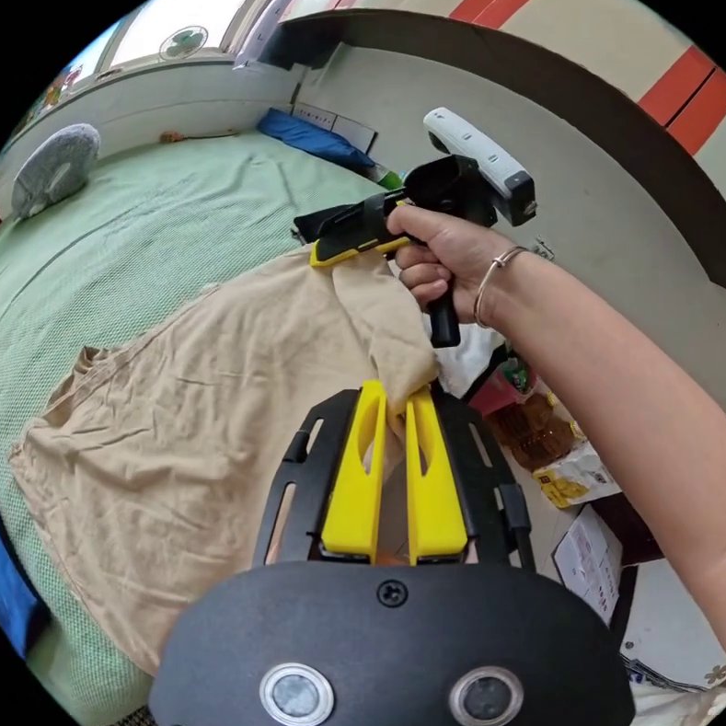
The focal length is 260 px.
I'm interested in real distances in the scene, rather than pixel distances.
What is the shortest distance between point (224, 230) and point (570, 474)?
1.612m

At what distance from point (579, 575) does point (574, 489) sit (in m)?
0.583

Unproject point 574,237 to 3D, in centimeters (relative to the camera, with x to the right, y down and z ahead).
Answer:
(79.9, -52.8, 73.8)

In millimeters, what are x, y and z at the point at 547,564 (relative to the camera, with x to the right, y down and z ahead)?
(913, 1008, 823)

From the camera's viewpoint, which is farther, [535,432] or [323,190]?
[535,432]

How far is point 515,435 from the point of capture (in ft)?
3.604

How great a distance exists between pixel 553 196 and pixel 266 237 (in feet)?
3.338

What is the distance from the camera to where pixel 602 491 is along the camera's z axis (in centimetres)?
78.7

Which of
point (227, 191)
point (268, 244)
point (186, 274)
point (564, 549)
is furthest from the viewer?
point (564, 549)

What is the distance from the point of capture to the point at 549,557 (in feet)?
2.794

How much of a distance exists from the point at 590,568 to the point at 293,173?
250.8cm

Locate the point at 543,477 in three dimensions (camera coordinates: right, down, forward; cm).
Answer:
(93.6, 58.0, 104.6)

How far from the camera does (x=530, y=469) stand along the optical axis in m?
1.107

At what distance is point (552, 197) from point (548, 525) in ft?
5.158

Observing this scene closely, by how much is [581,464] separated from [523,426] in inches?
13.78

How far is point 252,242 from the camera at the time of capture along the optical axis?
517 millimetres

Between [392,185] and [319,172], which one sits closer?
[319,172]

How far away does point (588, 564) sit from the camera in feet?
2.740

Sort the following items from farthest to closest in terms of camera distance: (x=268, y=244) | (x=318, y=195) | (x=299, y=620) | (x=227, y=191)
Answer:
(x=318, y=195) > (x=227, y=191) > (x=268, y=244) > (x=299, y=620)

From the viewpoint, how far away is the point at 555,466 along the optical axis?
3.202 feet

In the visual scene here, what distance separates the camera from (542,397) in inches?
38.68

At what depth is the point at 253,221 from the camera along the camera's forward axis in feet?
1.856

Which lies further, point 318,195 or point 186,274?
point 318,195
